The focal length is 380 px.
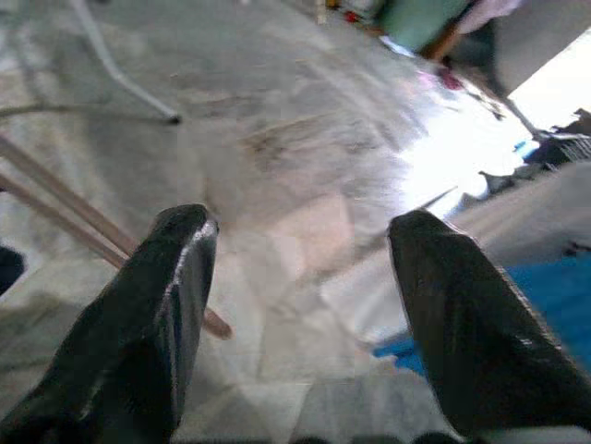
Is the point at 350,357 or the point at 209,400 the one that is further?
the point at 350,357

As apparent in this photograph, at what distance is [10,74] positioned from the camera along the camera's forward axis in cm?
95.4

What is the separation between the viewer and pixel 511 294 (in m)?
0.06

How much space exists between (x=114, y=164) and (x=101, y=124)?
0.14 metres

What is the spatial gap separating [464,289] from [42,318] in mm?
873

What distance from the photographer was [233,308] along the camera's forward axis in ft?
3.03

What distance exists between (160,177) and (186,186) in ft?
0.24

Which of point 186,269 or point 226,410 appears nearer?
point 186,269

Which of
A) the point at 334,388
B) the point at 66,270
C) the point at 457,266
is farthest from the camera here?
the point at 334,388

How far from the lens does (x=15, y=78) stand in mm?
955

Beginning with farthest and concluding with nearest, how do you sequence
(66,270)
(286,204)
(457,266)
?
(286,204) → (66,270) → (457,266)

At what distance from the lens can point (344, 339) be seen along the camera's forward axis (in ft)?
3.39

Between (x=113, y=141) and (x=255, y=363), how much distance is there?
2.260ft

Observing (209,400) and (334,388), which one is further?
(334,388)

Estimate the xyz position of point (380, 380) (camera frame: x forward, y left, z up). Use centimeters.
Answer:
(101.9, -23.3, -44.6)

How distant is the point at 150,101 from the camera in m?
1.05

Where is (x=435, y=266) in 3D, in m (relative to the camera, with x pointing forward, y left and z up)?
(0.071, -0.027, -0.009)

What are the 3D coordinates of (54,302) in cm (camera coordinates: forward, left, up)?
(75.3, 49.5, -17.0)

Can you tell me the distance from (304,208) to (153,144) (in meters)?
0.50

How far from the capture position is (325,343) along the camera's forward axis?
0.99m

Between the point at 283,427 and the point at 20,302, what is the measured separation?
0.61 metres

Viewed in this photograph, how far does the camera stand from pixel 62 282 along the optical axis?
30.51 inches

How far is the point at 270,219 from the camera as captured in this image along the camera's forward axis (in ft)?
3.68
